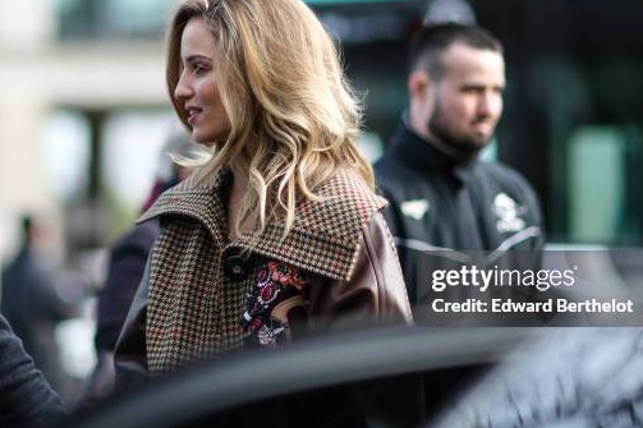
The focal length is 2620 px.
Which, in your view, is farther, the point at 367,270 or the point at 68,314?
the point at 68,314

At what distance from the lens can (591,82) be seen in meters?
16.7

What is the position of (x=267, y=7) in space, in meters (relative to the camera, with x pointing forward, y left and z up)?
(5.06, 0.10, 0.40)

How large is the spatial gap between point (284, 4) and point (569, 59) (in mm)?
11923

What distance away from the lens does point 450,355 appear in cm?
337

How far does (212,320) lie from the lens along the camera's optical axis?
4.71 metres

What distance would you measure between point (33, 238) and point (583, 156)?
12.3 feet

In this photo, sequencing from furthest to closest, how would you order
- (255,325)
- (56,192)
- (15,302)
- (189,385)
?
1. (56,192)
2. (15,302)
3. (255,325)
4. (189,385)

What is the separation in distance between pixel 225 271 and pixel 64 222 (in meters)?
40.2

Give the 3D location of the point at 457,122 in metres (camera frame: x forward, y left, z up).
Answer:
(8.35, -0.43, 0.29)

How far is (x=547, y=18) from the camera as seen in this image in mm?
16716

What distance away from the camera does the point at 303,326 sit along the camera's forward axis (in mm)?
4525

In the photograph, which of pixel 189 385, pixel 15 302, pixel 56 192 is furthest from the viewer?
pixel 56 192

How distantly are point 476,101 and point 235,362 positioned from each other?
5.15m

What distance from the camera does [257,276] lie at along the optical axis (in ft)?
15.2

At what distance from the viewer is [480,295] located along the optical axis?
4.28 meters

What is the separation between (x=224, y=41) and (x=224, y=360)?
1831mm

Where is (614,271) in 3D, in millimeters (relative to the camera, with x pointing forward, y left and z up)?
(4437, -497, -98)

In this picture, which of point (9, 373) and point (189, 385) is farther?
point (9, 373)

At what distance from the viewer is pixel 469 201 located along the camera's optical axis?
26.4 ft

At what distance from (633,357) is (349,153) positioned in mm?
1588

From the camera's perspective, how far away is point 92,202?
45.5 m

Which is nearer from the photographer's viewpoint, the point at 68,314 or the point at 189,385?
the point at 189,385
